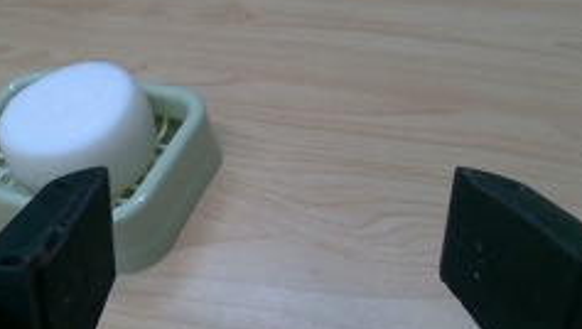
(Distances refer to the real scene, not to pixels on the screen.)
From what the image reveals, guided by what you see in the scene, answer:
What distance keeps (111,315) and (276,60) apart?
0.173m

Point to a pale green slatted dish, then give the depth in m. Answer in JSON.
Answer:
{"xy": [190, 178], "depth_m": 0.234}

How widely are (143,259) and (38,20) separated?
0.259 m

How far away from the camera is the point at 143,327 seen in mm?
202

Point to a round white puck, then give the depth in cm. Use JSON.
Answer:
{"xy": [77, 121], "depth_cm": 21.3}

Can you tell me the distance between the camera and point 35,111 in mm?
219

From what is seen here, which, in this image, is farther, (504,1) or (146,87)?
(504,1)

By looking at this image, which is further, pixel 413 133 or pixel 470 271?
pixel 413 133

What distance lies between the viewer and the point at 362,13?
33.5 cm

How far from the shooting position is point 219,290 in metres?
0.211

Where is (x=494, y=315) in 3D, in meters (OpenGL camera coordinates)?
(0.032, -0.024, -0.088)

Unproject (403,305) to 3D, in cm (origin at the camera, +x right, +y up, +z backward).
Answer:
(4.1, -5.2, -20.0)

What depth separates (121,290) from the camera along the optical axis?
0.215 meters

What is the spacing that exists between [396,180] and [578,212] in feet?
0.230

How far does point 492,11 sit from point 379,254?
179 millimetres

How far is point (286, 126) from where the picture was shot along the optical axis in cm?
27.2

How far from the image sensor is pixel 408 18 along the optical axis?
1.066 ft

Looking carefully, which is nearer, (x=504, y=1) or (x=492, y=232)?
(x=492, y=232)

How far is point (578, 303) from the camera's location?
0.071 m
